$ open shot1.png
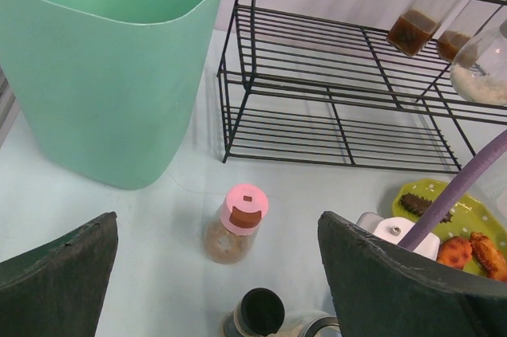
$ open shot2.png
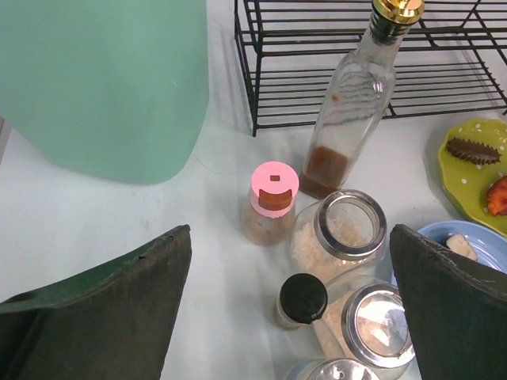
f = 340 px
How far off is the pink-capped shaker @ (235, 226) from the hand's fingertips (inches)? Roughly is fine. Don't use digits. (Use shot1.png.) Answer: nine inches
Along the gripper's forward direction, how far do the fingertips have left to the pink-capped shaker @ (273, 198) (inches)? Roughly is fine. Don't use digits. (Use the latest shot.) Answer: five inches
